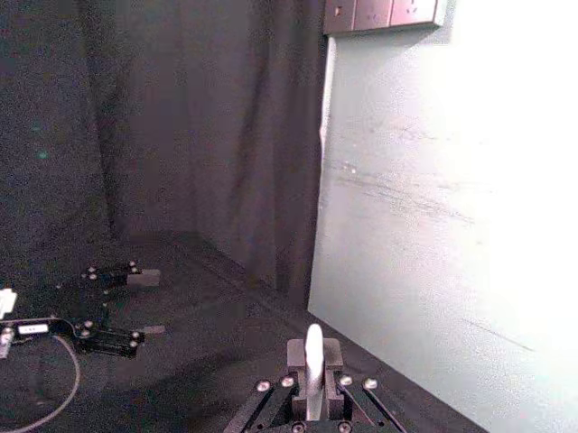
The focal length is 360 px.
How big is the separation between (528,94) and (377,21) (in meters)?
0.313

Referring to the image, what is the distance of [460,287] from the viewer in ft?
2.282

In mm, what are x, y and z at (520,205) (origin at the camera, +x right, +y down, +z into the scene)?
(393, -20, 596)

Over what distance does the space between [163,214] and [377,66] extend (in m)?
0.595

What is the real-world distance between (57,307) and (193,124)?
21.85 inches

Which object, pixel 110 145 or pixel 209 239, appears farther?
pixel 209 239

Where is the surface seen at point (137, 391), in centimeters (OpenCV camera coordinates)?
(-17.2, 19.8, 40.2)

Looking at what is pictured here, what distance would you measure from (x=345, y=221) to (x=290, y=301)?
1.132ft

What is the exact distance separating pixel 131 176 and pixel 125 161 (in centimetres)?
3.5

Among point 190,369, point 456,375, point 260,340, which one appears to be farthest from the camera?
point 456,375

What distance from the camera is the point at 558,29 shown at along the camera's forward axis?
0.524m

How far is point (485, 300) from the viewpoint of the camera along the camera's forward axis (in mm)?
663

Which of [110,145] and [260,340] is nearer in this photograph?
[260,340]

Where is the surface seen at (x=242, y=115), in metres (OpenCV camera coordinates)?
(-0.108, -0.239, 0.838)

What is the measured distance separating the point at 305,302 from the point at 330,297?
0.294ft

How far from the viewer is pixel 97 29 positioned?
660 millimetres

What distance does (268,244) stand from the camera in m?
0.965

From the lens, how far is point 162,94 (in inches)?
29.72

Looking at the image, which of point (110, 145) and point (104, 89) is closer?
point (104, 89)

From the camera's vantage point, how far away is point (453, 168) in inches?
26.37

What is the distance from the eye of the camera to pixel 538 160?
567 mm

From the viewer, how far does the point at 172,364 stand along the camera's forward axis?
44.4 centimetres

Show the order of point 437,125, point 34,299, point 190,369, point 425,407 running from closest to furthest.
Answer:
1. point 34,299
2. point 425,407
3. point 190,369
4. point 437,125
